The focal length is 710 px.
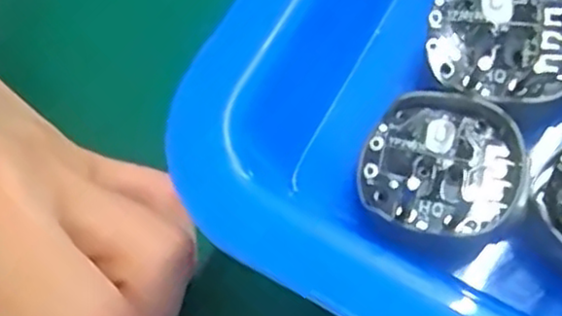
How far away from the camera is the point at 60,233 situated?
0.173 m

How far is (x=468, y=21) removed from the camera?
0.404 ft

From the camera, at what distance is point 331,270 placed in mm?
127

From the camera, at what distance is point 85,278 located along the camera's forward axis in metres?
0.168

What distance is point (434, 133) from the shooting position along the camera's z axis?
119 mm

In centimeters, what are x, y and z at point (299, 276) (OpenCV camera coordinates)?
(0.4, 2.2, 13.1)

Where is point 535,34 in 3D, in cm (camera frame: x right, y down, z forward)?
(4.4, -2.2, 12.0)

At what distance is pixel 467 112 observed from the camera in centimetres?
11.8

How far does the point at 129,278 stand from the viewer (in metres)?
0.172

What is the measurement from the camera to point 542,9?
0.120 metres

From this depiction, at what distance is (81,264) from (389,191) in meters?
0.084

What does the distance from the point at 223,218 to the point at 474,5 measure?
0.194 ft

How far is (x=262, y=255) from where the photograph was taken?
132 millimetres

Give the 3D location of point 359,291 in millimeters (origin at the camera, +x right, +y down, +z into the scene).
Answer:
(14, 24, 126)
